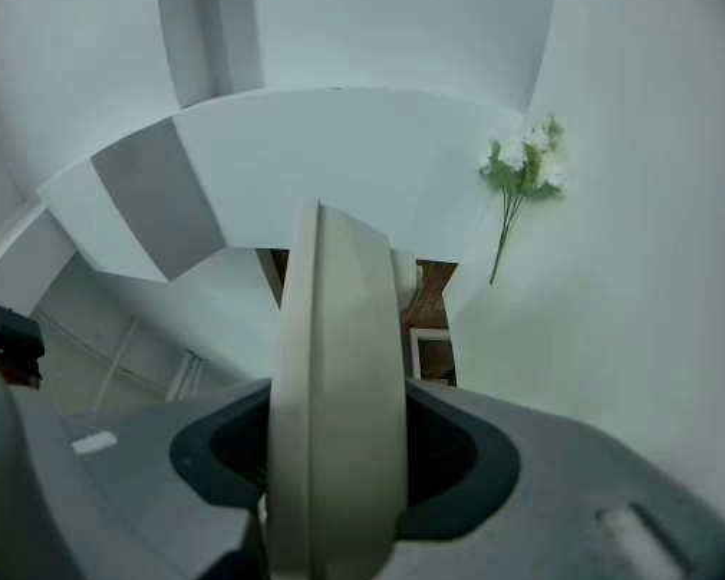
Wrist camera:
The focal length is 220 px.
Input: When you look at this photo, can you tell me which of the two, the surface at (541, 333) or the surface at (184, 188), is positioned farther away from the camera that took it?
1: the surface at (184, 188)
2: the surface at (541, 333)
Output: 1: the surface at (184, 188)
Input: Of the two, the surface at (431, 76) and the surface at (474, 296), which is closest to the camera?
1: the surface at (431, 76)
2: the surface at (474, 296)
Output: 1: the surface at (431, 76)
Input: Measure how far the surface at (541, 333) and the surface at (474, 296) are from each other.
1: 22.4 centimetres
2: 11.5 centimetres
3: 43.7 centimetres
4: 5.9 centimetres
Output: 1: 22.4 centimetres
